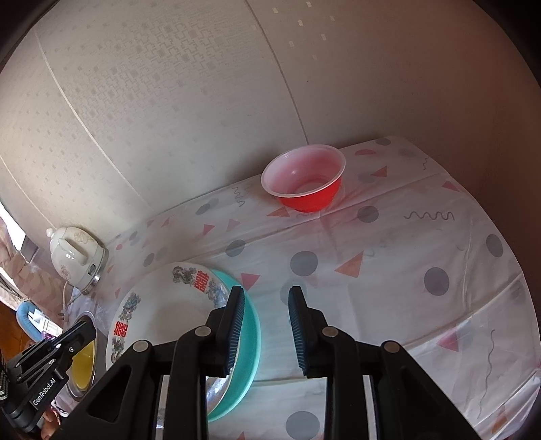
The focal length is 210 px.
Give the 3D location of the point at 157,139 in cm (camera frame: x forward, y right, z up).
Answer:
(34.0, -21.7, 19.1)

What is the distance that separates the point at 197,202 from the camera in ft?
1.36

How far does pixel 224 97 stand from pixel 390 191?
0.31 metres

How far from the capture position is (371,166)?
28.7cm

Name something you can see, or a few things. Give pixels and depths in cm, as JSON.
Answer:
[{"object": "teal dish", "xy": [252, 345], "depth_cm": 18.6}]

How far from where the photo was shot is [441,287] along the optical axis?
5.83 inches

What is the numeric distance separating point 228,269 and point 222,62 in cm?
34.0

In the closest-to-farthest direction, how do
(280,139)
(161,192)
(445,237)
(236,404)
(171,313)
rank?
1. (236,404)
2. (445,237)
3. (171,313)
4. (280,139)
5. (161,192)

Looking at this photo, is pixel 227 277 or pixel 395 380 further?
pixel 227 277

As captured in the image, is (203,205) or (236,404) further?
(203,205)

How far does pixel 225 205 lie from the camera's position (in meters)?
0.36

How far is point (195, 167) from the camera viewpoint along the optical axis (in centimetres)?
40.1

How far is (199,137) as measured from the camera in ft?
1.17

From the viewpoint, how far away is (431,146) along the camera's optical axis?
0.39 meters

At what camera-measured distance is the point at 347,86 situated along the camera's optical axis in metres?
0.30

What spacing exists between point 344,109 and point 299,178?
0.19 m

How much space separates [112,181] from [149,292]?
0.32 meters

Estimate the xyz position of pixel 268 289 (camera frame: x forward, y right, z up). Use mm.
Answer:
(228, 3, -59)
